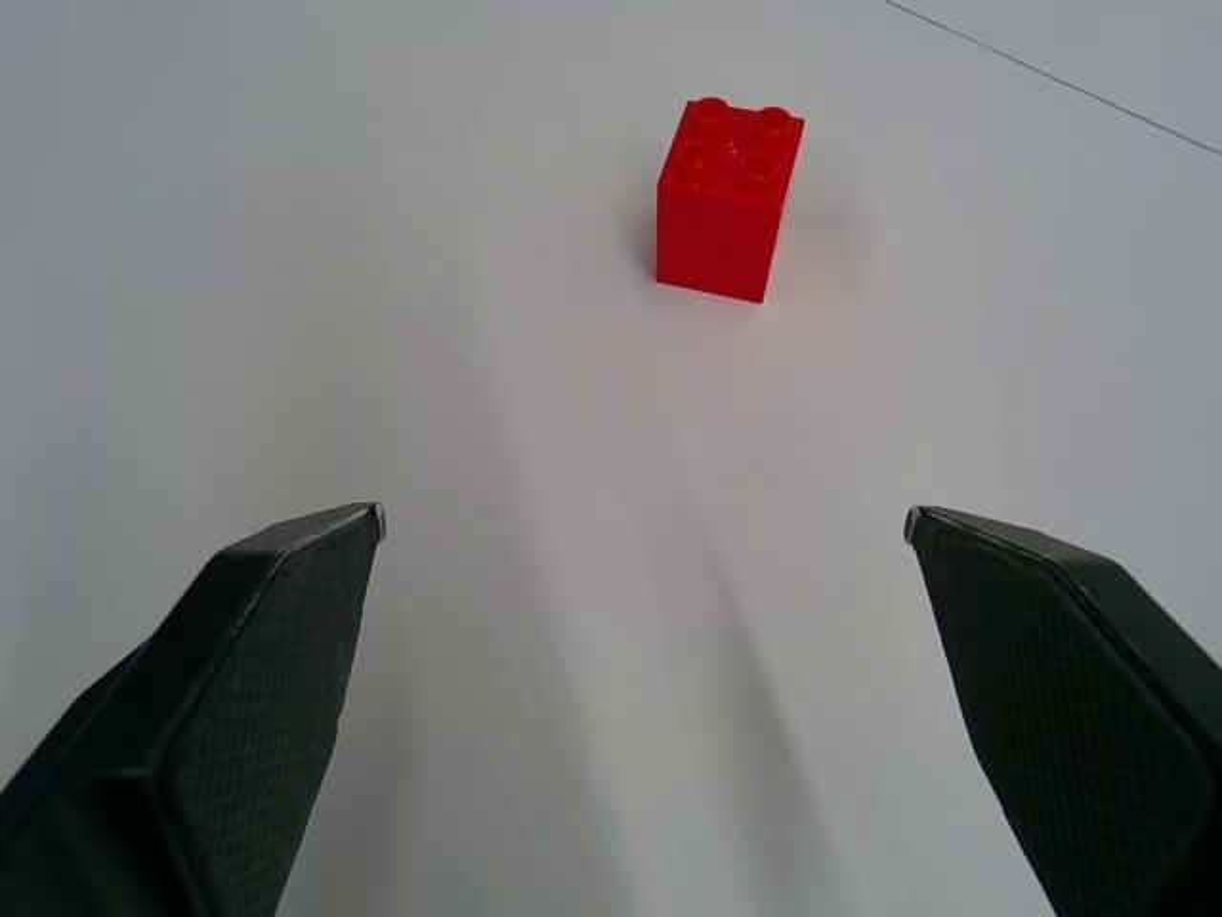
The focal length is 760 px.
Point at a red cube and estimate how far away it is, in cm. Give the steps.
Position in the image: (724, 197)
Edges: (698, 292), (742, 108)
Apparent size = √((742 - 698)² + (292 - 108)²) = 189 px
Real size ≈ 4.8 cm
Depth = focal length × real size / apparent size = 760 × 4.8 / 189 = 19.3 cm
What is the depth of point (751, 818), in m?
0.14
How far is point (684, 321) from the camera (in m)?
0.21
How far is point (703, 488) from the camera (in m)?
0.18
